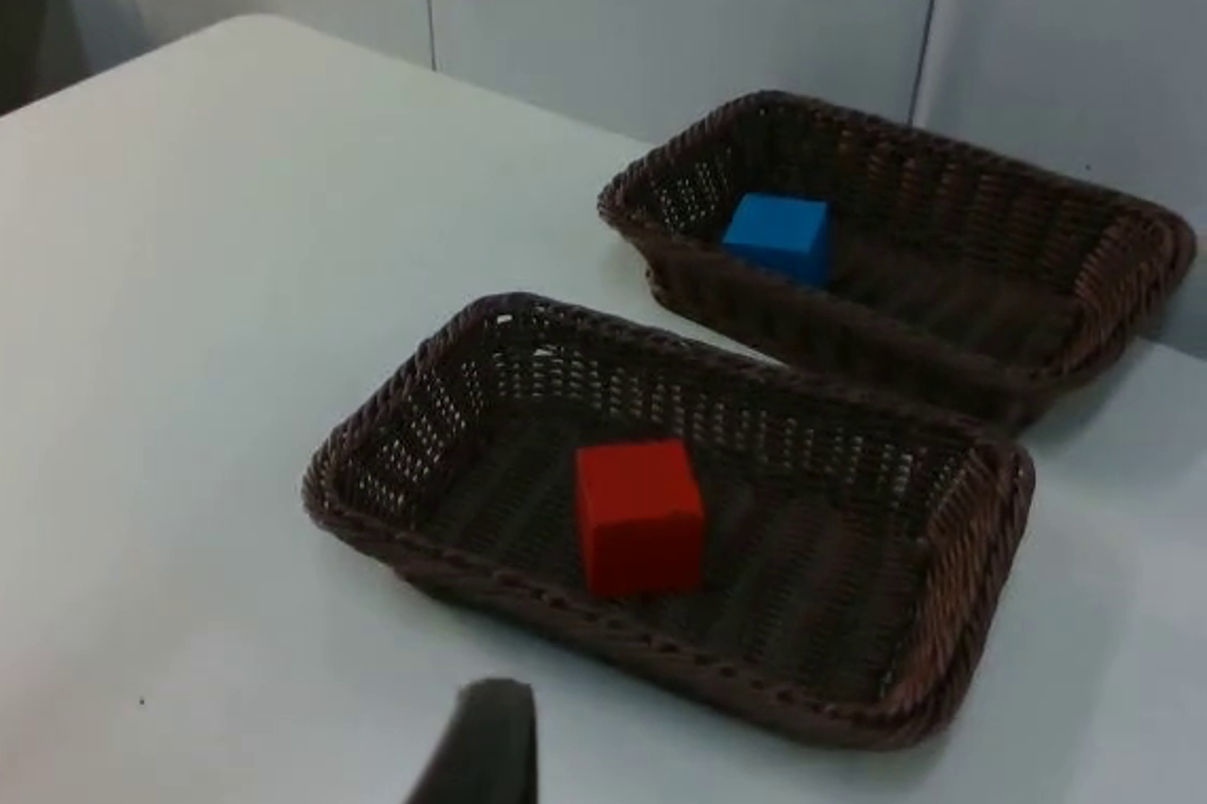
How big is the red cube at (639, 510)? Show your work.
Physical span ≈ 6.6 cm
Edges: (635, 445), (646, 593)
Span in the image = √((646 - 635)² + (593 - 445)²) = 148 px
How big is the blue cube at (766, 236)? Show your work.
Physical span ≈ 5.5 cm
Edges: (726, 231), (827, 245)
Span in the image = √((827 - 726)² + (245 - 231)²) = 102 px
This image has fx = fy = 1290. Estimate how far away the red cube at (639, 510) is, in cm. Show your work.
Depth = focal length × physical span / span in the image = 1290 × 6.6 / 148 = 57.5 cm
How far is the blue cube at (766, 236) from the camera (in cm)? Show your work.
Depth = focal length × physical span / span in the image = 1290 × 5.5 / 102 = 69.6 cm
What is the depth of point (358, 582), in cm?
61.1
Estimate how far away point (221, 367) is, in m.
0.746
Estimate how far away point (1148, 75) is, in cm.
69.3
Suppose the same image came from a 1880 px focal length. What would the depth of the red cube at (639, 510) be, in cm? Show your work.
Depth = focal length × physical span / span in the image = 1880 × 6.6 / 148 = 83.8 cm
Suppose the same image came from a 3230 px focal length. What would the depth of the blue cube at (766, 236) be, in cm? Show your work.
Depth = focal length × physical span / span in the image = 3230 × 5.5 / 102 = 174.2 cm
